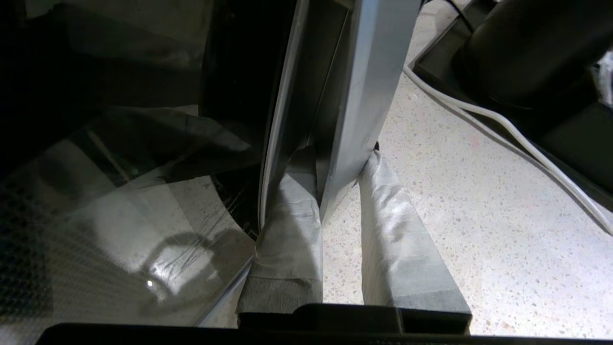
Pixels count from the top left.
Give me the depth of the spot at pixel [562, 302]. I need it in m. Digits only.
0.303
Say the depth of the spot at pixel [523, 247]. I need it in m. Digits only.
0.322
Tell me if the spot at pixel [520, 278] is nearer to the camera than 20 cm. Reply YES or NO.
NO
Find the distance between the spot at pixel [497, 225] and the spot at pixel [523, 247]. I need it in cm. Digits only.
3.4
